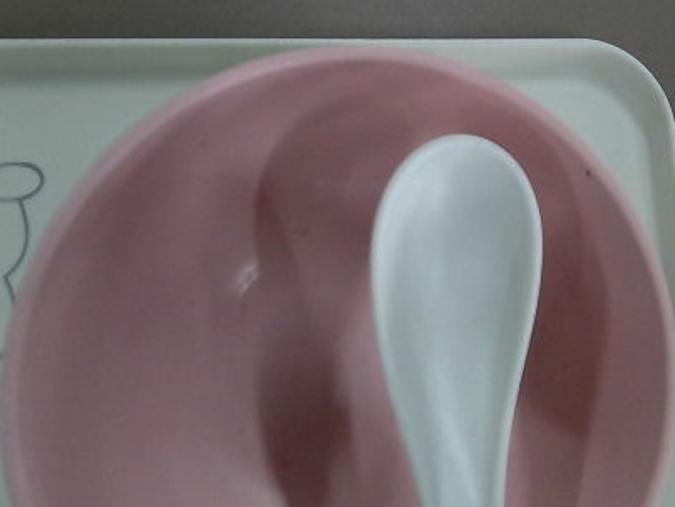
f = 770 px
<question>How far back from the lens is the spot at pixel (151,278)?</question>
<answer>18.2 cm</answer>
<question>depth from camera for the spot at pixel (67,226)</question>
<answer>14.6 cm</answer>
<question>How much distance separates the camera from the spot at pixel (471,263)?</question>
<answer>15.8 cm</answer>
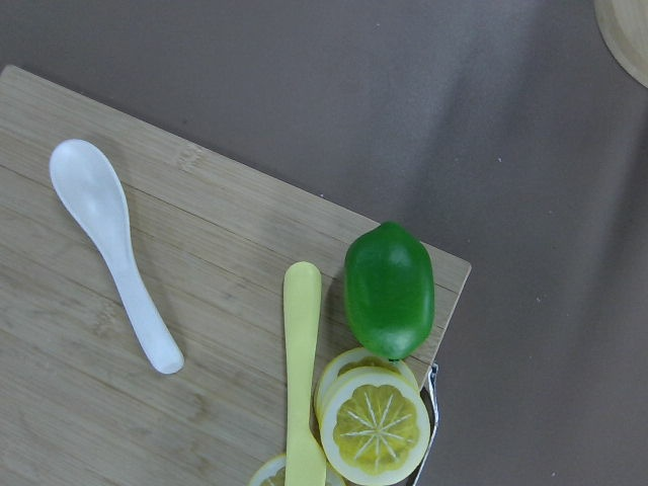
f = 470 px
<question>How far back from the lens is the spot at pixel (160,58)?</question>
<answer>32.2 cm</answer>
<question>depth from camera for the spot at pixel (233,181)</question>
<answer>29.1 cm</answer>
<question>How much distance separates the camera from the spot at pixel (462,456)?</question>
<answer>27.7 cm</answer>
